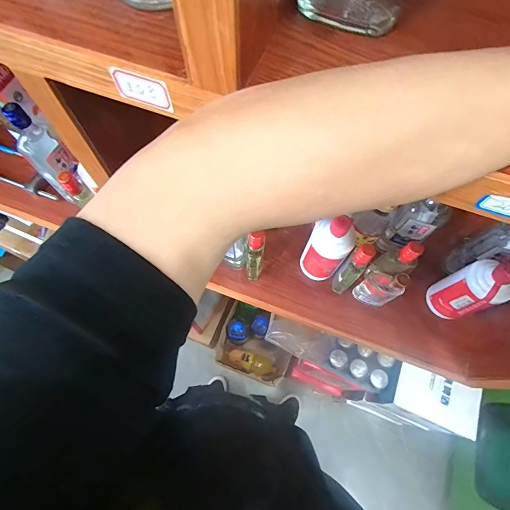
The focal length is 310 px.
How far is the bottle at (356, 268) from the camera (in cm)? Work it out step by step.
Edge pixels: (372, 244), (333, 292)
Actual size: about 11.6 cm
Size in pixels = sqrt((372 - 333)^2 + (292 - 244)^2) = 62 px
Distance from the camera = focal length * actual size / size in pixels = 310 * 11.6 / 62 = 58.0 cm
